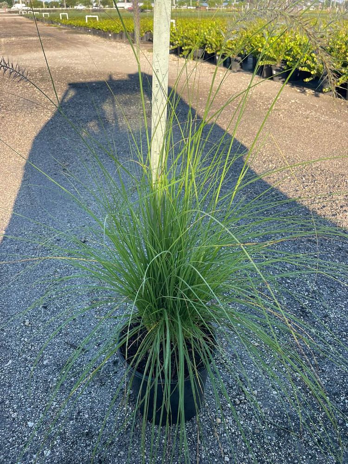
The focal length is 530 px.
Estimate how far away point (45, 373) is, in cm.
194.9
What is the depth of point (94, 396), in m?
1.852
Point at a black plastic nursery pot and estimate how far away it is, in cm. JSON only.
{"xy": [158, 395], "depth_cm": 163.6}
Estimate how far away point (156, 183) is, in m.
1.625
